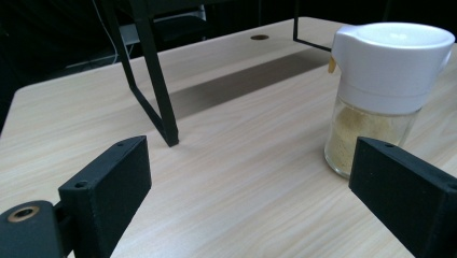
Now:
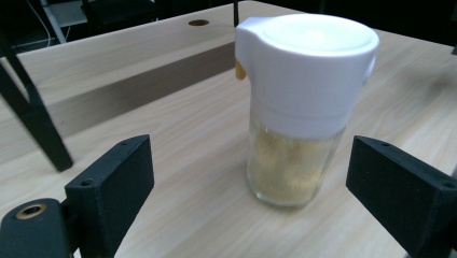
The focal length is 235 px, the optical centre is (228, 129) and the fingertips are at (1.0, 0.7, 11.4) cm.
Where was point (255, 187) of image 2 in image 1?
[335, 163]
